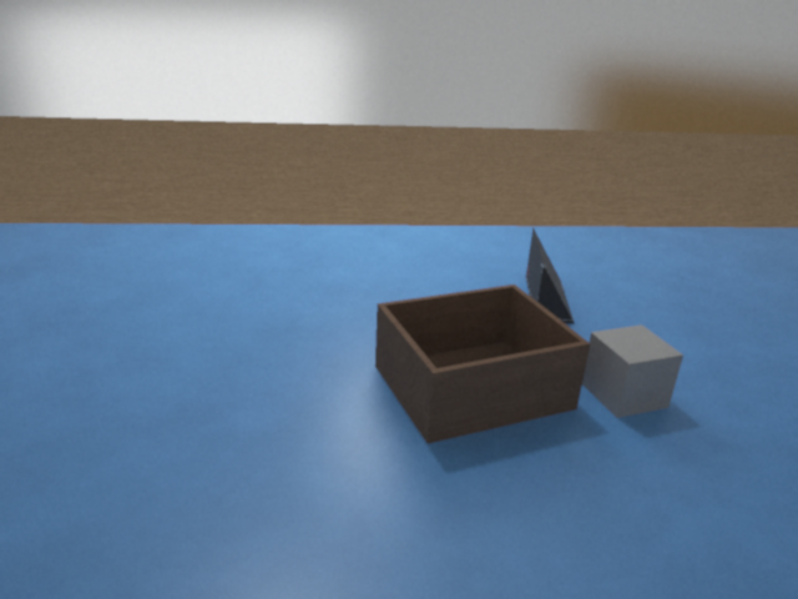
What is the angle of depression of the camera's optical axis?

About 27°

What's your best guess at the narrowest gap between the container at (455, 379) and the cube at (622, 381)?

About 28 millimetres

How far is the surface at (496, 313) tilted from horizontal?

About 90°

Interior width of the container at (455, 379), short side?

About 116 millimetres

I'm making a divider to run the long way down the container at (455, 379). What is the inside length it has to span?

About 141 millimetres

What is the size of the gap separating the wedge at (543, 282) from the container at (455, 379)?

About 67 millimetres

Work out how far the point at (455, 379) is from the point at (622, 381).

About 161 millimetres

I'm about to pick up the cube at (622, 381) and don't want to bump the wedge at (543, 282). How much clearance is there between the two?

About 109 millimetres

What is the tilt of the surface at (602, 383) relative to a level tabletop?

About 90°

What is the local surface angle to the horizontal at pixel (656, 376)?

About 90°

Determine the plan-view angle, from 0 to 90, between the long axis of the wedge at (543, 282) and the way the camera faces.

About 4°

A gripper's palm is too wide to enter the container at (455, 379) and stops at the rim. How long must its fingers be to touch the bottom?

About 65 millimetres

